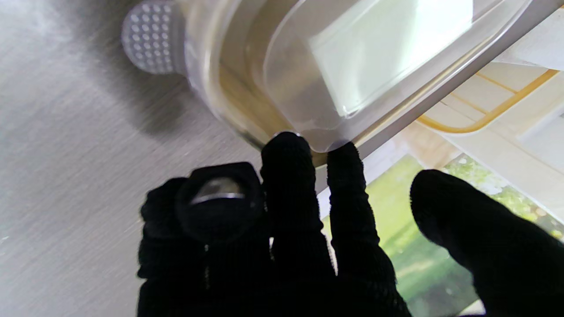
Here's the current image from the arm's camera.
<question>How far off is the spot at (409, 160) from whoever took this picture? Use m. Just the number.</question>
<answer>0.336</answer>
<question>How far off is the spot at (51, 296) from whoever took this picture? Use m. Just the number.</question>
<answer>0.190</answer>
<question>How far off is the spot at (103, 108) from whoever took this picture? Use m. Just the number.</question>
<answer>0.106</answer>
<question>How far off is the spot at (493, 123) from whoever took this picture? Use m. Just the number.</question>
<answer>0.322</answer>
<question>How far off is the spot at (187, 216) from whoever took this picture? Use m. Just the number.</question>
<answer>0.074</answer>
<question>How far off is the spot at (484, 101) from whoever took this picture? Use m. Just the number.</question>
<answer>0.344</answer>
